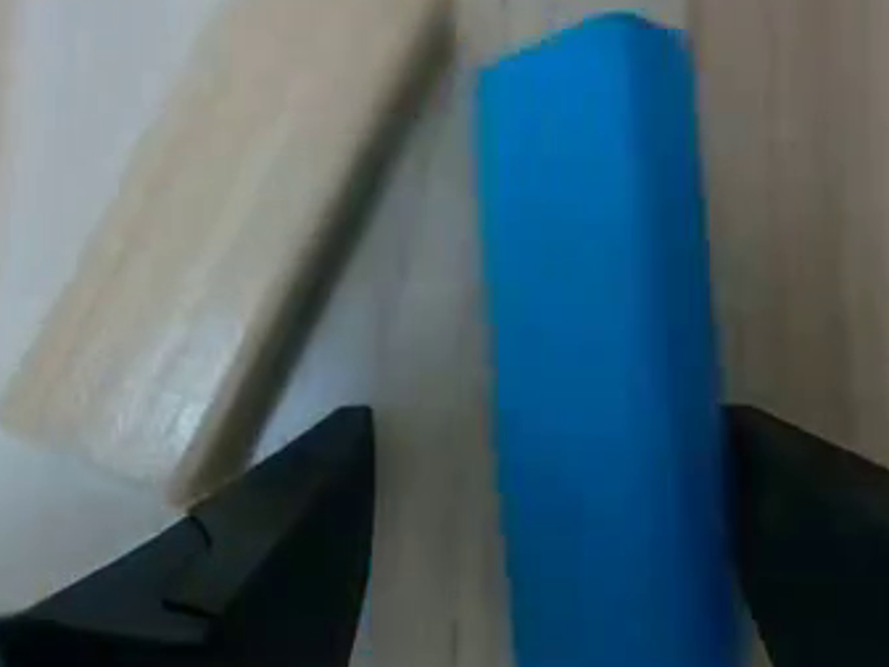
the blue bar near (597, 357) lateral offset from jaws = Right 0.005 m
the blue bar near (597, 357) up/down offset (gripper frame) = Up 0.017 m
